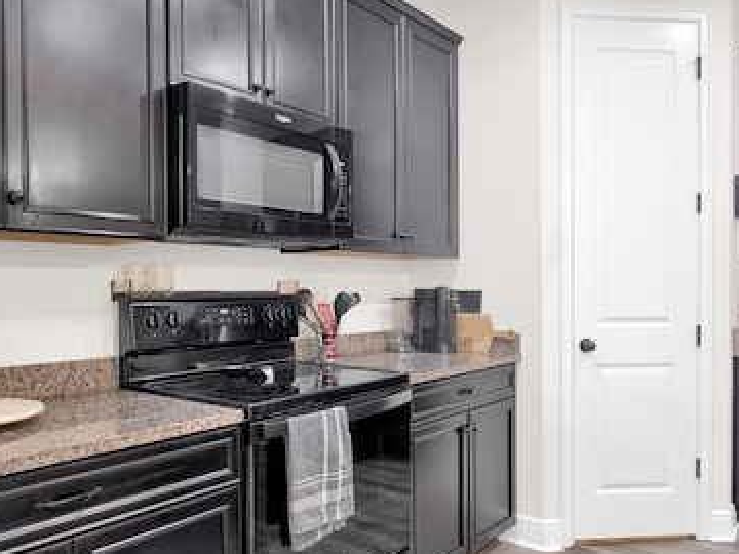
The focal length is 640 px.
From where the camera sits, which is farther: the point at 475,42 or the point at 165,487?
the point at 475,42

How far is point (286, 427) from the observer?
178cm

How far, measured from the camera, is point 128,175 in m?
1.75

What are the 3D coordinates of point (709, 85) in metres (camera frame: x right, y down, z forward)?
(1.61, -0.91, 3.12)

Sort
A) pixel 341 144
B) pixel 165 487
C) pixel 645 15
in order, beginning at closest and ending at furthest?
pixel 165 487 → pixel 341 144 → pixel 645 15

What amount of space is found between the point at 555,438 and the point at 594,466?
0.77ft

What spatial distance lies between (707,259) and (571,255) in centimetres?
64

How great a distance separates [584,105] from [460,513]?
197 cm

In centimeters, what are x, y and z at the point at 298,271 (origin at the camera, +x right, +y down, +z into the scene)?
(-32, -2, 283)

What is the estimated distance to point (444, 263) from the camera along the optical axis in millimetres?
3388

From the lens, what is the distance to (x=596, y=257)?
3.09m

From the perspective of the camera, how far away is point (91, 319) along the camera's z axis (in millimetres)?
1999

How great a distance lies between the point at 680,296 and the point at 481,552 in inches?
60.6

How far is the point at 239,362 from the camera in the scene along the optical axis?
91.7 inches

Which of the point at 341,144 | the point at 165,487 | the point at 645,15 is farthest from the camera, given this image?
the point at 645,15

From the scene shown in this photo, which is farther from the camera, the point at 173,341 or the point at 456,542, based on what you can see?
the point at 456,542

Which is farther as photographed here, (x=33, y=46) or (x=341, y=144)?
(x=341, y=144)

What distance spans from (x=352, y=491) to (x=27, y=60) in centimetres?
147

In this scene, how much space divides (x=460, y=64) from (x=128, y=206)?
2158 millimetres

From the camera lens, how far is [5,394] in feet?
5.72

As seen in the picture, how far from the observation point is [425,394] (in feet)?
8.13

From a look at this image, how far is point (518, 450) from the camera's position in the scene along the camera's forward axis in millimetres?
3126

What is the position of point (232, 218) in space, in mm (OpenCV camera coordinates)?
(-422, -179, 1965)
